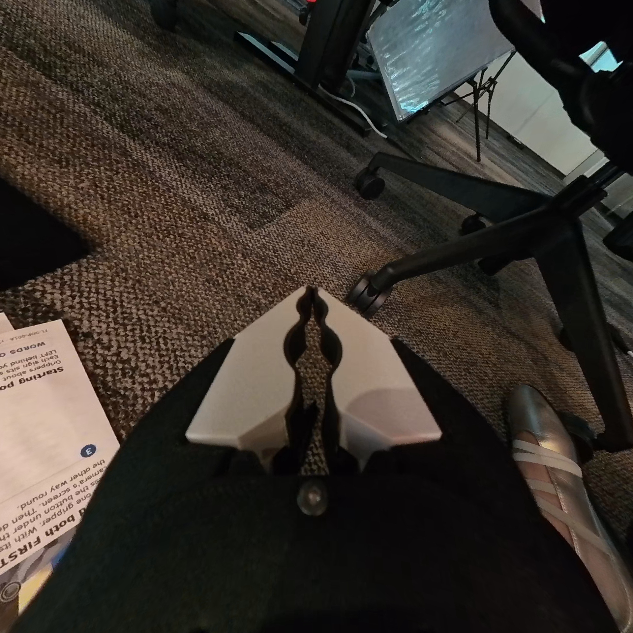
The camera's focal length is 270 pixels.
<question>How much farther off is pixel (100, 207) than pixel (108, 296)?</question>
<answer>Approximately 53 mm</answer>
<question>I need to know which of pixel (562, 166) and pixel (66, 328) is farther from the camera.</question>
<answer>Pixel (562, 166)</answer>
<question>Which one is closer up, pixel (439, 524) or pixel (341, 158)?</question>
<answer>Pixel (439, 524)</answer>
